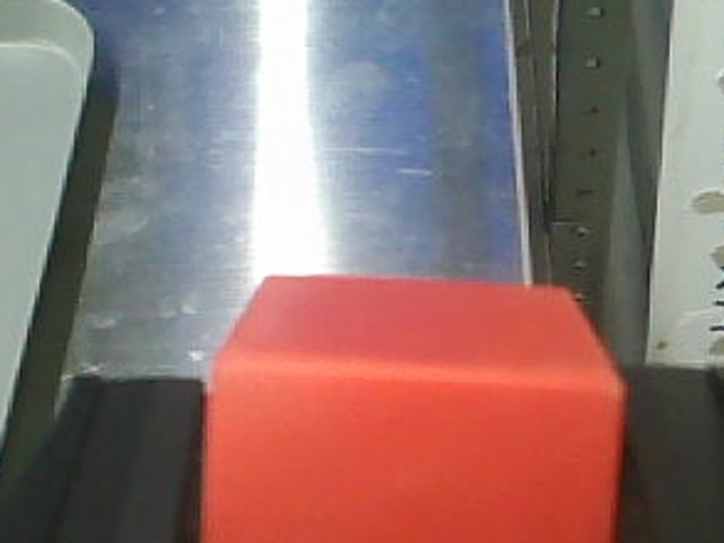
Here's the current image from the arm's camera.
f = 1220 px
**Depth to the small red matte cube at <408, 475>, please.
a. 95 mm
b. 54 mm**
a

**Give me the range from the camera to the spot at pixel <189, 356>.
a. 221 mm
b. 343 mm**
b

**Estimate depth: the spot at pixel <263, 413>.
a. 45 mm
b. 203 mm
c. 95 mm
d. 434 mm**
c

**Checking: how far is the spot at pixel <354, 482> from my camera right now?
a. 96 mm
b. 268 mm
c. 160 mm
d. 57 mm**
a

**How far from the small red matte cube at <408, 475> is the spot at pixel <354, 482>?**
4 mm.

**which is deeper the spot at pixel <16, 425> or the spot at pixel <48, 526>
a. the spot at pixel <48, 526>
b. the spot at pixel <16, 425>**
b

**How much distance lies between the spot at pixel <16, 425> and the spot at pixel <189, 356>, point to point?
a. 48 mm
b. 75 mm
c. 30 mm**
a

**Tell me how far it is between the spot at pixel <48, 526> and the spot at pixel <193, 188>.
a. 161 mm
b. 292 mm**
b

